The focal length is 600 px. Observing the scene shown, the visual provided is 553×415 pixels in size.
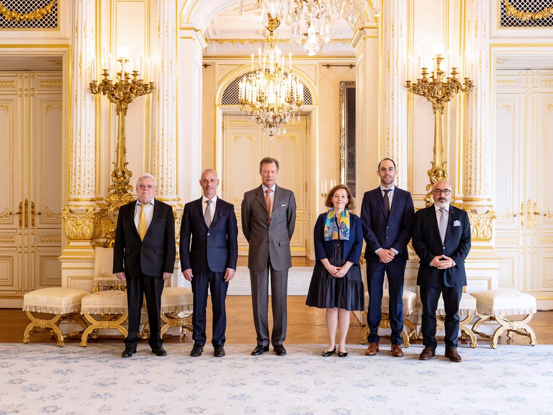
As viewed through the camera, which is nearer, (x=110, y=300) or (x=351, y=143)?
(x=110, y=300)

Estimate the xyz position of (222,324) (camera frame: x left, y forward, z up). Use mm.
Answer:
(448, 4969, -963)

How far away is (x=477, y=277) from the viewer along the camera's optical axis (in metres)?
5.66

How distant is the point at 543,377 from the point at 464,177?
221cm

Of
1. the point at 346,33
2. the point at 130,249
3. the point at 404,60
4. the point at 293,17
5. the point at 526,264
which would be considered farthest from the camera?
the point at 346,33

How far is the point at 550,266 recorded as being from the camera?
23.2 feet

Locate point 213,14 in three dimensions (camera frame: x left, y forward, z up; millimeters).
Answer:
(710, 6784, 2167)

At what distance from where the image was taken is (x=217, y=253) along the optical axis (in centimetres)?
493

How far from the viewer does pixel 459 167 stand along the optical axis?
5.97 metres

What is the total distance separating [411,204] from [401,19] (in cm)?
199

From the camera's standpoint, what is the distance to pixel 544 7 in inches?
242

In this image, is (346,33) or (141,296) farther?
(346,33)

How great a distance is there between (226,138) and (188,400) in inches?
343

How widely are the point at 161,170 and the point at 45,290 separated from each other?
1.57 meters

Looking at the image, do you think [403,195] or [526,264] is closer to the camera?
[403,195]

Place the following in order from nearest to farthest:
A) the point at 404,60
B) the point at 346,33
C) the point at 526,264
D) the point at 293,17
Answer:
1. the point at 293,17
2. the point at 404,60
3. the point at 526,264
4. the point at 346,33

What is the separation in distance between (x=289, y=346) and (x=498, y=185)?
11.3ft

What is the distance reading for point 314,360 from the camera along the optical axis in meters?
4.76

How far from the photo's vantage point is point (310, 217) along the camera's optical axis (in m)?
11.7

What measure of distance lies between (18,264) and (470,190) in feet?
17.2

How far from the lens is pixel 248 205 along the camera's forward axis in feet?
16.5

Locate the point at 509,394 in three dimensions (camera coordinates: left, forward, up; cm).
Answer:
(-153, 395, -123)

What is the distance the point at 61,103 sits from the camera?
23.6 feet
